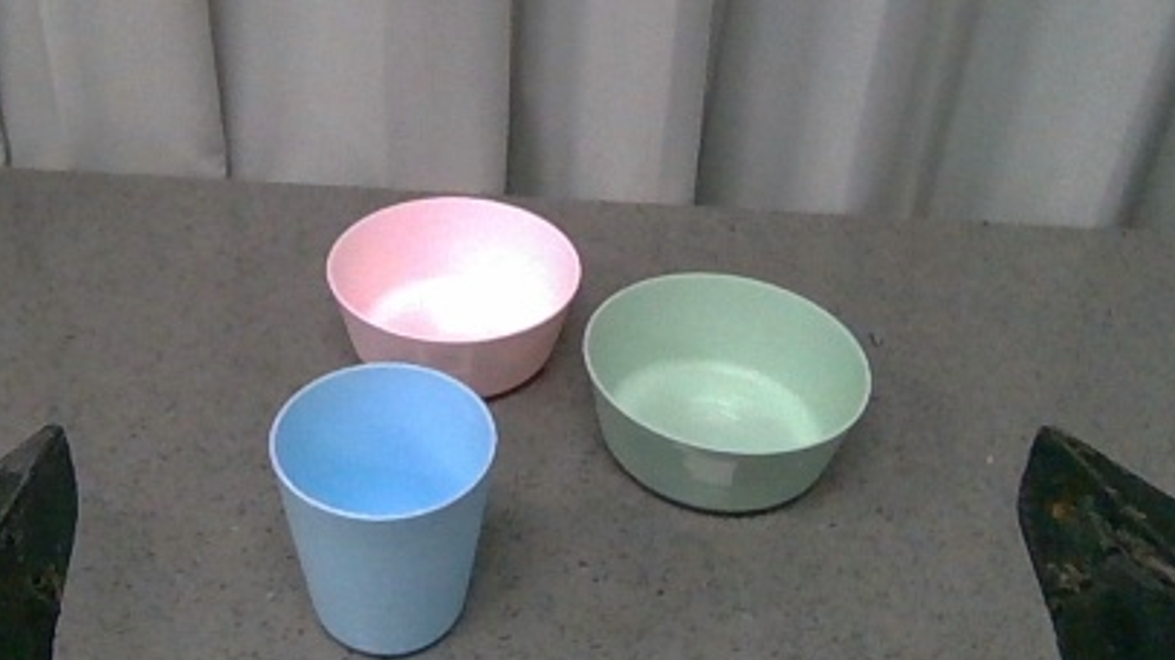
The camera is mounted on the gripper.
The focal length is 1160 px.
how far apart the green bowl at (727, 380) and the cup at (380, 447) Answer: 18.6 cm
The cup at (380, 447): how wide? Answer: 6.7 cm
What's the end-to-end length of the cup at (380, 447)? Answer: 10.0 cm
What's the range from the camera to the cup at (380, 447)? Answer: 43.5 cm
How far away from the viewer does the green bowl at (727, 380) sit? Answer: 53.5 cm
